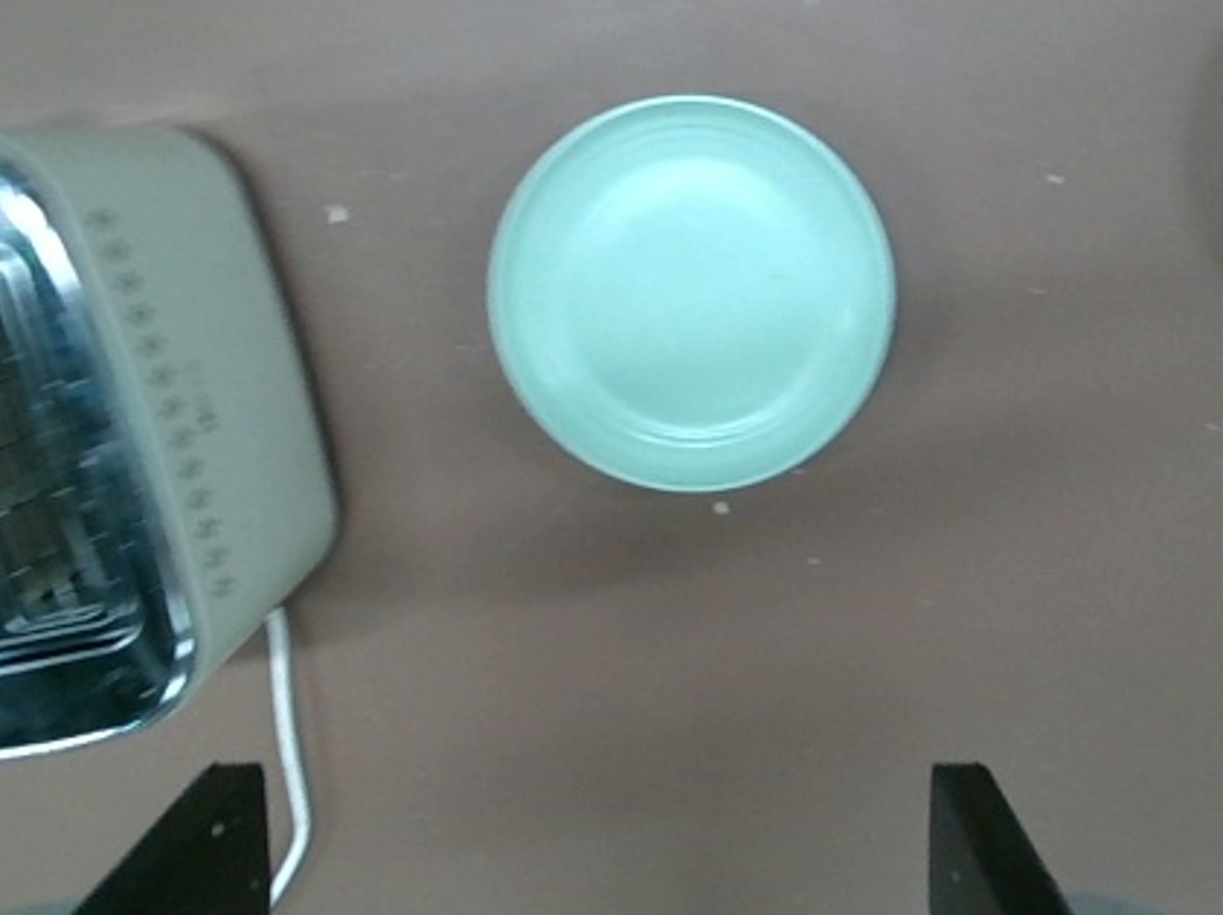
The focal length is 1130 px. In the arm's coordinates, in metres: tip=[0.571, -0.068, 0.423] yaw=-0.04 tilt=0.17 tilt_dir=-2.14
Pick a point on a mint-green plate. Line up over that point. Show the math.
Mint-green plate: pixel (695, 283)
Where the gripper would land: (725, 289)
Error right in the picture ≈ -0.015 m
Error up in the picture ≈ 0.002 m
Picture right, in the arm's axes = (cos(yaw), sin(yaw)) = (cos(-0.04), sin(-0.04)) = (0.999, -0.040)
Picture up, in the arm's axes = (-sin(yaw), cos(yaw)) = (0.040, 0.999)
Move = error right × picture right + error up × picture up = -0.015 × (0.999, -0.040) + 0.002 × (0.040, 0.999) = (-0.015, 0.003) m
New position = tip + move = (0.571, -0.068) + (-0.015, 0.003) = (0.556, -0.065) m
Distance to move = √((-0.015)² + 0.003²) = 0.015 m
Lined up before moving (within 0.02 m)? 0.015 < 0.02, so yes
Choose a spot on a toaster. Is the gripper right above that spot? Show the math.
Toaster: pixel (62, 289)
Where the gripper would land: (725, 289)
Error right in the picture ≈ -0.239 m
Error up in the picture ≈ 0.031 m
Picture right, in the arm's axes = (cos(yaw), sin(yaw)) = (cos(-0.04), sin(-0.04)) = (0.999, -0.040)
Picture up, in the arm's axes = (-sin(yaw), cos(yaw)) = (0.040, 0.999)
Move = error right × picture right + error up × picture up = -0.239 × (0.999, -0.040) + 0.031 × (0.040, 0.999) = (-0.238, 0.041) m
New position = tip + move = (0.571, -0.068) + (-0.238, 0.041) = (0.333, -0.027) m
Distance to move = √((-0.238)² + 0.041²) = 0.242 m
Lined up (within 0.02 m)? 0.242 ≥ 0.02, so no
